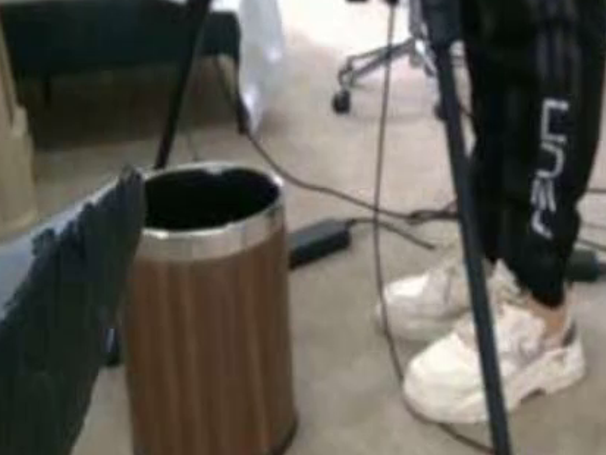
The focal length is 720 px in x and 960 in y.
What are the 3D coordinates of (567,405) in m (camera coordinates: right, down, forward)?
(0.358, 0.182, 0.944)

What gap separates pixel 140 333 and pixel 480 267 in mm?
406

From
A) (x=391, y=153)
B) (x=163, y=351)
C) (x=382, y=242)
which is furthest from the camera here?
(x=391, y=153)

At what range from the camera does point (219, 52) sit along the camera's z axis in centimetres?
208.8

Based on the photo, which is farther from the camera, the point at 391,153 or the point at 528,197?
the point at 391,153

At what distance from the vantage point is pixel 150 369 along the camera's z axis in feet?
2.858

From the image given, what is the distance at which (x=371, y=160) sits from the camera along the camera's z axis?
1.812 metres

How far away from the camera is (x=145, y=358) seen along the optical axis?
0.872 meters

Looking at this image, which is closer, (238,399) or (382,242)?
(238,399)

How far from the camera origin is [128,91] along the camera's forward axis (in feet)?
8.107

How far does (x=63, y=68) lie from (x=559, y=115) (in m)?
1.609

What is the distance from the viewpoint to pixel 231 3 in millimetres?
2000

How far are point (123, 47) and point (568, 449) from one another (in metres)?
1.607

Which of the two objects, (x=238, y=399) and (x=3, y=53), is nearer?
(x=238, y=399)

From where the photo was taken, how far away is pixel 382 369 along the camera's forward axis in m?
1.057

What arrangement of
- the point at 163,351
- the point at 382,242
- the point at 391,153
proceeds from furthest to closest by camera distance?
the point at 391,153, the point at 382,242, the point at 163,351

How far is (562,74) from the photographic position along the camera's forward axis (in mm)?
849

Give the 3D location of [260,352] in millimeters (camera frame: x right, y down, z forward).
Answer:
(-51, 112, 875)

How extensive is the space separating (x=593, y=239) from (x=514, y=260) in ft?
1.664

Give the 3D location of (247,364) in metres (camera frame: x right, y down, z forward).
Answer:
(-0.066, 0.121, 0.867)

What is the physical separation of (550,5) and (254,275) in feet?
1.396

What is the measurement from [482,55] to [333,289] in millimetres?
498

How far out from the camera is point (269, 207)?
0.850 m
